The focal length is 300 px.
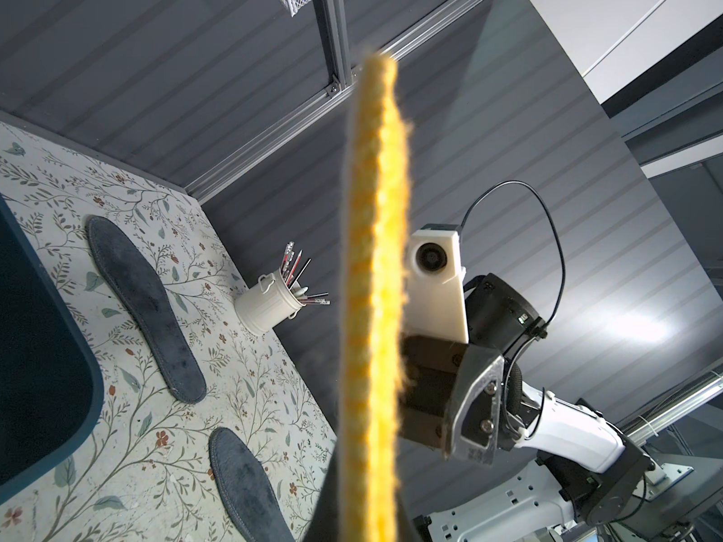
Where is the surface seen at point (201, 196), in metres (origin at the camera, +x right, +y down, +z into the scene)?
(-0.387, -0.168, 0.728)

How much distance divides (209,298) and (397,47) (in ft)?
2.19

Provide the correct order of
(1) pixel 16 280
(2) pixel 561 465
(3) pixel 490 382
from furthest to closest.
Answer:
(2) pixel 561 465 → (1) pixel 16 280 → (3) pixel 490 382

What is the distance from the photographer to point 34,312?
0.685ft

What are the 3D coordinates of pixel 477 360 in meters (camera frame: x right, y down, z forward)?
(0.066, 0.047, 0.173)

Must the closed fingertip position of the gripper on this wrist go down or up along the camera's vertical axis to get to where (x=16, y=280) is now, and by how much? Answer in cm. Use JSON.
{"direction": "up", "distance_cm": 4.4}

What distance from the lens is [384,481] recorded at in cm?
6.1

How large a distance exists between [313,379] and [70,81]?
0.65 m

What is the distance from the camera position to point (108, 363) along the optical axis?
0.988 ft

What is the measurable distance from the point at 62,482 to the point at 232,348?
0.30m

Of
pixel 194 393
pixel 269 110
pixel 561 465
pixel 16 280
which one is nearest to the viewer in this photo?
pixel 16 280

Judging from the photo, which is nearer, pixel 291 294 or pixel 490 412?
pixel 490 412

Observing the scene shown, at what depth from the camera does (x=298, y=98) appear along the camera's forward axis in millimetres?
692

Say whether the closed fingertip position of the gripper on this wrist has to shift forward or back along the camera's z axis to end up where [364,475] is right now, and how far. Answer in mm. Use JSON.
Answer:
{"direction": "back", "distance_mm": 36}

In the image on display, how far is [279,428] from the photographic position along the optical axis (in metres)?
0.52

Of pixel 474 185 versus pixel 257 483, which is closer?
pixel 257 483

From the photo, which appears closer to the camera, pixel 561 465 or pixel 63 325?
pixel 63 325

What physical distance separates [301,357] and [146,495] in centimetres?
47.6

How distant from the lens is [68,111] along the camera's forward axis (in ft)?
1.36

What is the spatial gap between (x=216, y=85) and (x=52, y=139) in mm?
247

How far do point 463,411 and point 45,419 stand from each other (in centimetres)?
26.8

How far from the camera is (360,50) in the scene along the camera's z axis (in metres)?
0.68

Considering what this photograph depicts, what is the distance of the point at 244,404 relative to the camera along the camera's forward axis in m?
0.47

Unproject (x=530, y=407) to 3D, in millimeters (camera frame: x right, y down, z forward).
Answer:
(166, 126, 302)

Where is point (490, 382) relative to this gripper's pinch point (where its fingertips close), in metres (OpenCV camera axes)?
(0.074, 0.009, 0.078)

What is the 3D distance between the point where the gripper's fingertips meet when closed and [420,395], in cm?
12.1

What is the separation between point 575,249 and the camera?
72.9 cm
